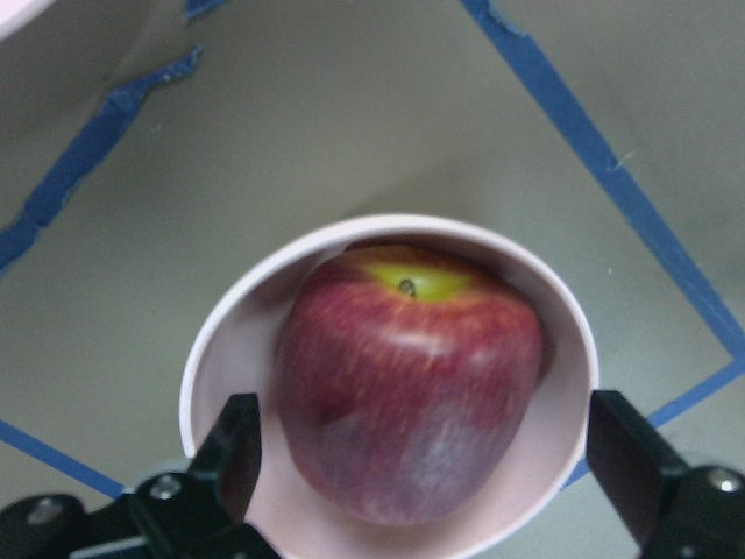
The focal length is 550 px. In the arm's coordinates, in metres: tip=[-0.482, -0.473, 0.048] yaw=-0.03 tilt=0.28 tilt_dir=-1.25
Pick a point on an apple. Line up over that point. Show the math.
Apple: at (410, 352)
Where the gripper would land: (421, 409)
Offset right in the picture ≈ -0.004 m
Offset up in the picture ≈ 0.024 m
Picture right, in the arm's axes = (cos(yaw), sin(yaw)) = (cos(-0.03), sin(-0.03)) = (1.000, -0.030)
Picture up, in the arm's axes = (-sin(yaw), cos(yaw)) = (0.030, 1.000)
Move = offset right × picture right + offset up × picture up = -0.004 × (1.000, -0.030) + 0.024 × (0.030, 1.000) = (-0.003, 0.024) m
Goal = tip + move = (-0.482, -0.473) + (-0.003, 0.024) = (-0.485, -0.449) m
Distance to move = √((-0.003)² + 0.024²) = 0.024 m
Lined up to begin with (within 0.02 m)? 0.024 ≥ 0.02, so no
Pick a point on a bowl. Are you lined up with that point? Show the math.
Bowl: at (231, 358)
Where the gripper would land: (421, 409)
Offset right in the picture ≈ -0.057 m
Offset up in the picture ≈ 0.006 m
Picture right, in the arm's axes = (cos(yaw), sin(yaw)) = (cos(-0.03), sin(-0.03)) = (1.000, -0.030)
Picture up, in the arm's axes = (-sin(yaw), cos(yaw)) = (0.030, 1.000)
Move = offset right × picture right + offset up × picture up = -0.057 × (1.000, -0.030) + 0.006 × (0.030, 1.000) = (-0.057, 0.008) m
Goal = tip + move = (-0.482, -0.473) + (-0.057, 0.008) = (-0.539, -0.465) m
Distance to move = √((-0.057)² + 0.008²) = 0.058 m
Lined up (within 0.02 m)? 0.058 ≥ 0.02, so no
